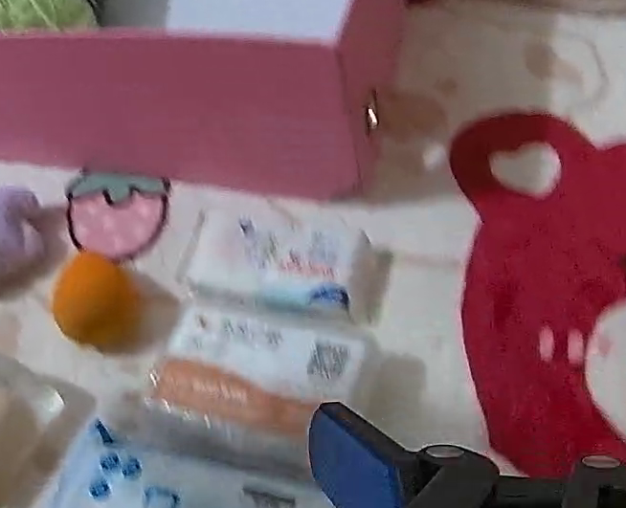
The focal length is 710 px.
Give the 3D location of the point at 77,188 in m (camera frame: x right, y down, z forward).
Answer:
(-0.134, -0.038, 0.391)

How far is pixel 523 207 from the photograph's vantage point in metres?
0.344

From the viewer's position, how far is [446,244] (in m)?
0.339

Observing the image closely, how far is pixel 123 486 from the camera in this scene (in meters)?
0.271

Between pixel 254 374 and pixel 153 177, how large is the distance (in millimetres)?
154

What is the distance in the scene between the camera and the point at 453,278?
32.7 centimetres

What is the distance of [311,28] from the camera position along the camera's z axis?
1.426ft

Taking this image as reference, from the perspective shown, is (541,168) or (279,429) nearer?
(279,429)

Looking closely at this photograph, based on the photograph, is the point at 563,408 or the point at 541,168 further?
the point at 541,168

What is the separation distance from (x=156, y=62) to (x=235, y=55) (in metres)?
0.039

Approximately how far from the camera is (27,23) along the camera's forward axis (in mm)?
394

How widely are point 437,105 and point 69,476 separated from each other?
271 millimetres

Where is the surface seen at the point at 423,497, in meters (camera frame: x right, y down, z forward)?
(0.015, 0.031, 0.088)

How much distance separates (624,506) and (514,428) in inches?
8.32

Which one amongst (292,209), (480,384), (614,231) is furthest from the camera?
(292,209)

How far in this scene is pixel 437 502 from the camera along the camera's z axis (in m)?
0.086

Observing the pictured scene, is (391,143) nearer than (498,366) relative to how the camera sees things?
No

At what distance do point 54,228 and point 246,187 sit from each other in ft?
0.360

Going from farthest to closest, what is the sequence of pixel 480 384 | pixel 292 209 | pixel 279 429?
pixel 292 209, pixel 480 384, pixel 279 429

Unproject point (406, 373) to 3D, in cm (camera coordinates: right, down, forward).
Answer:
(4.2, 5.1, 30.6)

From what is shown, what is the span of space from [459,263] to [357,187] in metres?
0.068

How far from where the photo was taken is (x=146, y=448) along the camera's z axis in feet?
0.939

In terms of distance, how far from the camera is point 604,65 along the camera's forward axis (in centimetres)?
39.1
